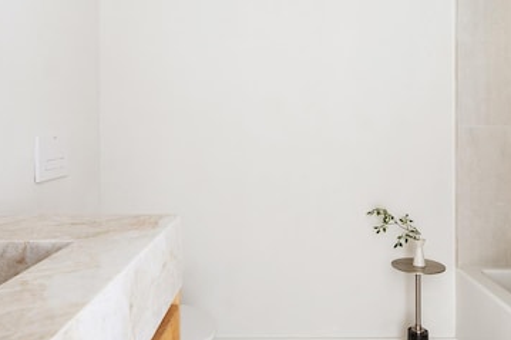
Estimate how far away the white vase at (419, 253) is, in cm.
194.3
